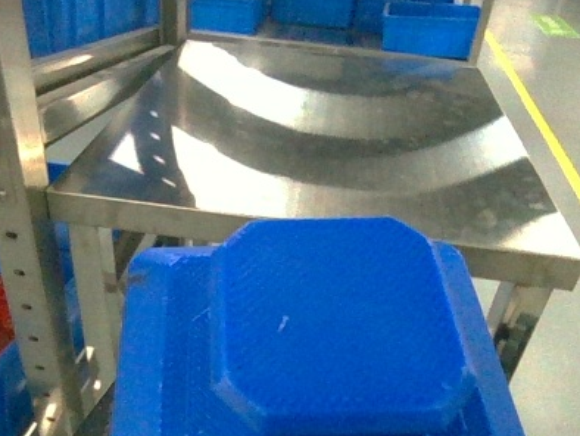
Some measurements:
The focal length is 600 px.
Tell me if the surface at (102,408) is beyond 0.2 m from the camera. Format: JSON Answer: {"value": false}
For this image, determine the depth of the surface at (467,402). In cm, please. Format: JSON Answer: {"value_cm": 6.6}
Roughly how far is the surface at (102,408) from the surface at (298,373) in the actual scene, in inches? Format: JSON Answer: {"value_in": 1.1}
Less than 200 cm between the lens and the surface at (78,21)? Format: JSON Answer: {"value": true}
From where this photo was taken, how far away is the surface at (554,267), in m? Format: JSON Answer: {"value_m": 0.592}
